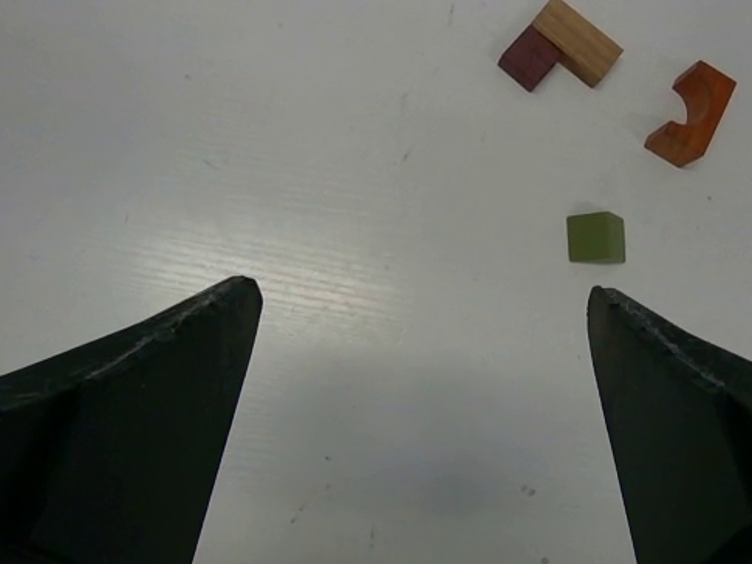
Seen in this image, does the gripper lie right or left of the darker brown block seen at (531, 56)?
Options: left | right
left
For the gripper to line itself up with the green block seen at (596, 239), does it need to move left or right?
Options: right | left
right
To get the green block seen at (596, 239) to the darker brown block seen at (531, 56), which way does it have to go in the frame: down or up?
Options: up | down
up
